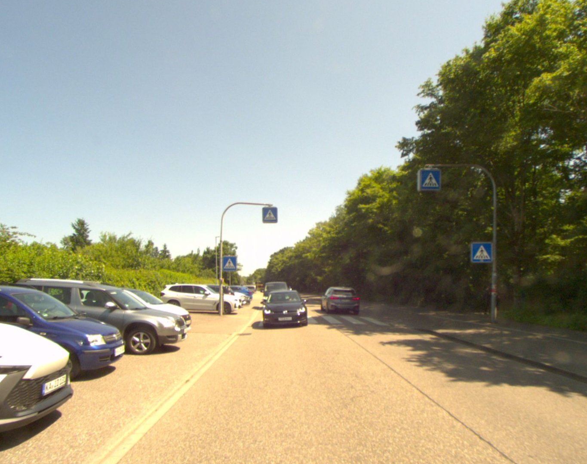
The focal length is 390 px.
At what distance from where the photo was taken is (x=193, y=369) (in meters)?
8.00

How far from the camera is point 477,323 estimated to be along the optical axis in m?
16.8

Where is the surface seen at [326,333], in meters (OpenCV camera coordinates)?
(1.16, 3.68, 13.72)

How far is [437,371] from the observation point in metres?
7.60

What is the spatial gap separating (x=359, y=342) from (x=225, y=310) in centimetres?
1151

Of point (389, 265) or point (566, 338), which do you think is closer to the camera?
point (566, 338)

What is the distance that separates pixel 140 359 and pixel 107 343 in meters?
2.00

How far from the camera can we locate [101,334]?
691 centimetres

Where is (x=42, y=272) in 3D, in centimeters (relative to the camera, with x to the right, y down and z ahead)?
(-916, 151, 1401)

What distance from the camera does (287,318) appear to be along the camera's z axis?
46.7 ft

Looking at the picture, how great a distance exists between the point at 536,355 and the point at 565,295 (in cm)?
736

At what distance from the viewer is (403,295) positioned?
30403 millimetres

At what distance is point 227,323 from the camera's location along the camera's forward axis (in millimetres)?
17520

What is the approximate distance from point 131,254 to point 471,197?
2457 centimetres

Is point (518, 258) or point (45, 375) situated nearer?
point (45, 375)

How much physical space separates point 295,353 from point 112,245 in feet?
77.5

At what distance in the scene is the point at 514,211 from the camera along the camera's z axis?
18.3 meters

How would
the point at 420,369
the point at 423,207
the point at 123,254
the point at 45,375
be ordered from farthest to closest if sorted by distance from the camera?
the point at 123,254
the point at 423,207
the point at 420,369
the point at 45,375

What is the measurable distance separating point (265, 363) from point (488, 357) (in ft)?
18.2

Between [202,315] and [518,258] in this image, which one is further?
[202,315]

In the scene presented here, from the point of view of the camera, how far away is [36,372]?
380 centimetres

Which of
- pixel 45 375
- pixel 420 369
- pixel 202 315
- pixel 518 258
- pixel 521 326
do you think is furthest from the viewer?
pixel 202 315

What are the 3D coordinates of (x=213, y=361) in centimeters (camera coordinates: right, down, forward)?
(-191, 308, 894)
